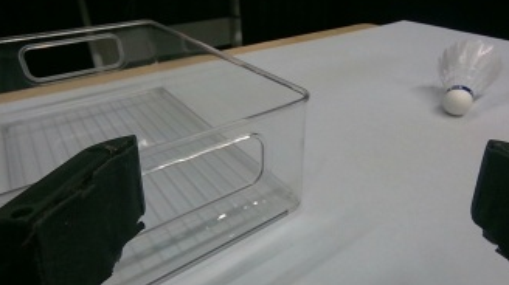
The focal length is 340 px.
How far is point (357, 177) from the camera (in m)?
0.24
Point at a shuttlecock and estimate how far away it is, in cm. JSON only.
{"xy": [466, 75], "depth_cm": 33.2}
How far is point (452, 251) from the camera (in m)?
0.18
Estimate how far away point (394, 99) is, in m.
0.36
